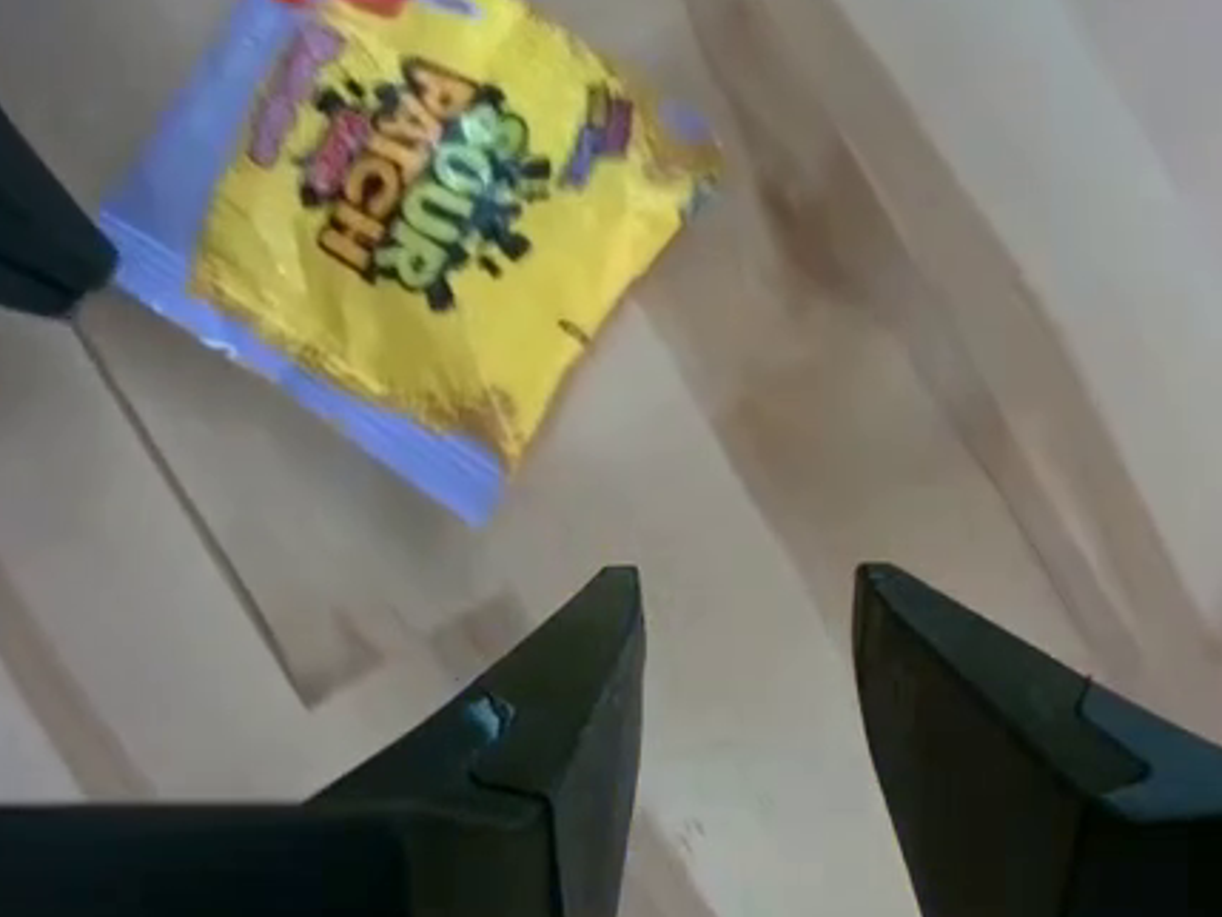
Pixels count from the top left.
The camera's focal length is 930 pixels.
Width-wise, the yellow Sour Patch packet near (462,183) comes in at 6.7cm.
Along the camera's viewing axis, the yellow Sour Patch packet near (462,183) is 14.9cm out.
